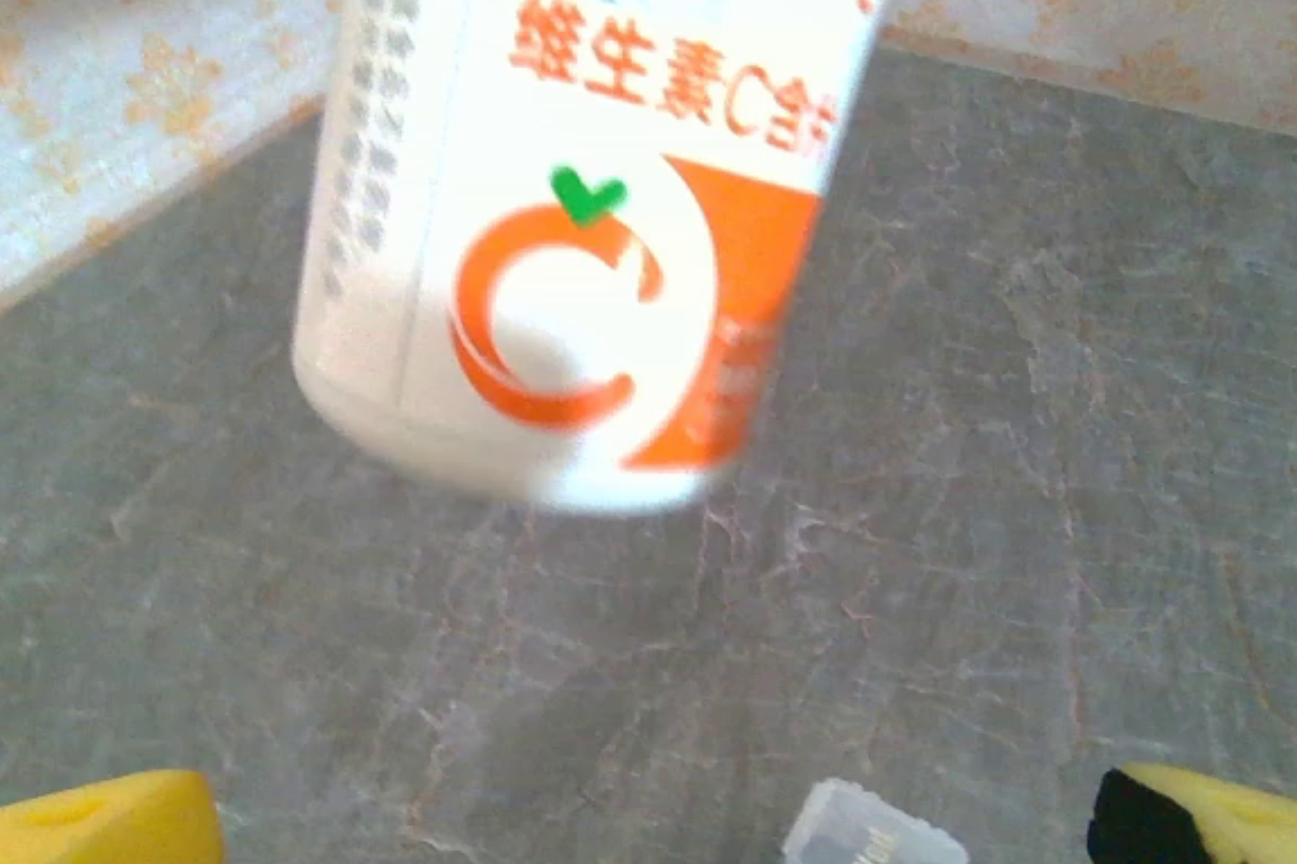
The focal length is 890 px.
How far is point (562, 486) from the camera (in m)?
0.070
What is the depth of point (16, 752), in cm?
26.7
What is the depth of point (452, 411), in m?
0.068
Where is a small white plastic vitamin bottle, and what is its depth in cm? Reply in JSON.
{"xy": [583, 134], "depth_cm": 6.0}
